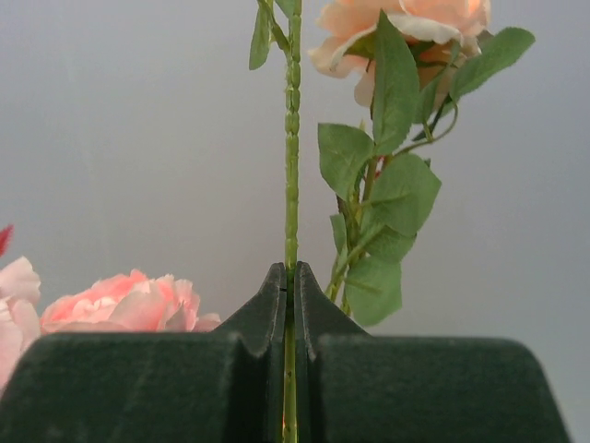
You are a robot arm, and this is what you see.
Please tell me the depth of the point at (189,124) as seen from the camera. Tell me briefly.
The camera is separated from the point at (189,124) by 526 mm.

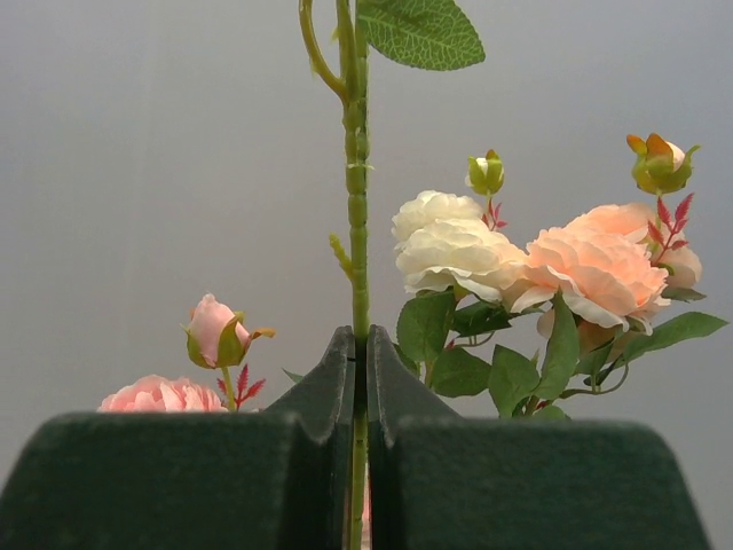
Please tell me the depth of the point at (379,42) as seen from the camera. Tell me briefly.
The camera is separated from the point at (379,42) by 119 mm.

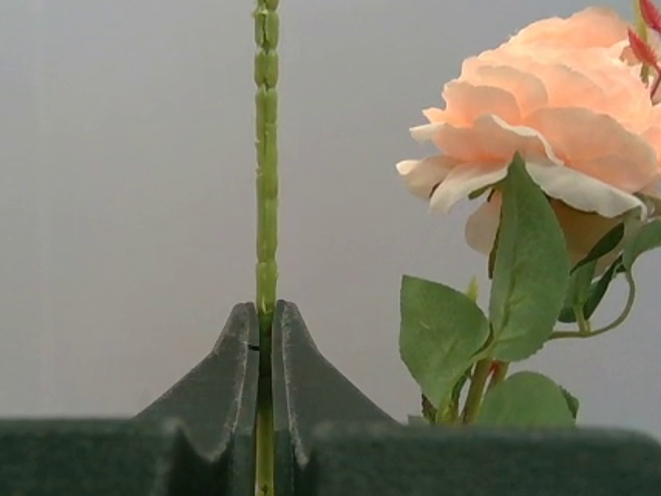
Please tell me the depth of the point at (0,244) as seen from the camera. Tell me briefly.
The camera is separated from the point at (0,244) by 628 mm.

